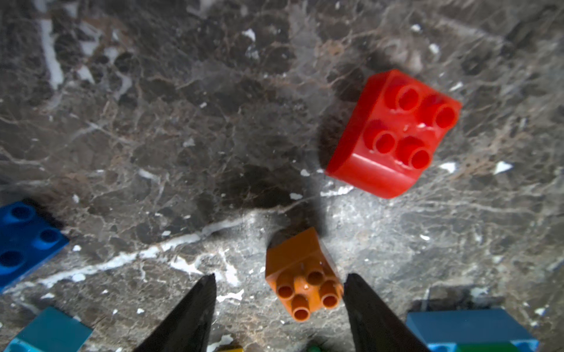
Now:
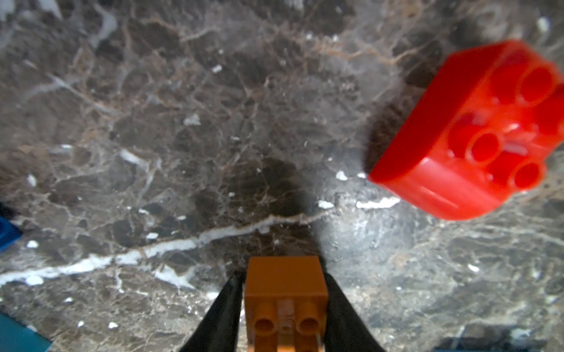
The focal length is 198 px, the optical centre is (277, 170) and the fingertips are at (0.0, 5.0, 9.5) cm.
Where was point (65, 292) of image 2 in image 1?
[102, 285]
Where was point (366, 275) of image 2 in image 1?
[338, 250]
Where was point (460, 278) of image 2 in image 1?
[415, 247]
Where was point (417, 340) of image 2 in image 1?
[391, 305]
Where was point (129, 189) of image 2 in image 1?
[147, 198]
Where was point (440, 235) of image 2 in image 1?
[391, 212]
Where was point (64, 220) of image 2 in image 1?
[100, 226]
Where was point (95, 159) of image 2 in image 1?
[120, 178]
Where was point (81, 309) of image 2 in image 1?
[115, 299]
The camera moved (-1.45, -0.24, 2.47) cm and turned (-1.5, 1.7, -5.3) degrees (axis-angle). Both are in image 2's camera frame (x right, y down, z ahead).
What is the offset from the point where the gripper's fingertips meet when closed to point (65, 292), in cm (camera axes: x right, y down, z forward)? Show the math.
Same point in image 1: (102, 285)
Lens distortion: small
Corrected for the turn = (102, 285) rotated by (1.5, -1.7, 5.3) degrees = (84, 264)
Disparity in y = 264 − 292 = -28 px
Pixels from centre = 264 − 170 = 94 px
Depth = (focal length × move down − pixels from centre × move ahead) ÷ disparity = (198 × (-0.24) − 94 × 2.47) ÷ (-28) = (-47.52 − 232.18) ÷ (-28) = -279.7 ÷ (-28) = 10.0 cm
Right of the camera ≈ -10.8 cm
Down from the camera ≈ 5.8 cm
Offset = (right, down, depth) − fingertips = (-10.8, 5.8, 10.0) − (0.0, 5.0, 9.5) = (-10.8, 0.8, 0.5) cm
Between the fingers? no
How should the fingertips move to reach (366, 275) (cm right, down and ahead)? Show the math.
Same point in image 1: (338, 250)
Lens distortion: small
Corrected for the turn = (338, 250) rotated by (1.5, -1.7, 5.3) degrees = (324, 248)
Disparity in x = 324 − 366 = -42 px
Pixels from centre = 324 − 277 = 47 px
Depth = (focal length × move right − pixels from centre × move ahead) ÷ disparity = (198 × (-1.45) − 47 × 2.47) ÷ (-42) = (-287.1 − 116.09) ÷ (-42) = -403.19 ÷ (-42) = 9.6 cm
Right of the camera ≈ 4.3 cm
Down from the camera ≈ 4.8 cm
Offset = (right, down, depth) − fingertips = (4.3, 4.8, 9.6) − (0.0, 5.0, 9.5) = (4.3, -0.2, 0.1) cm
Between the fingers? maybe
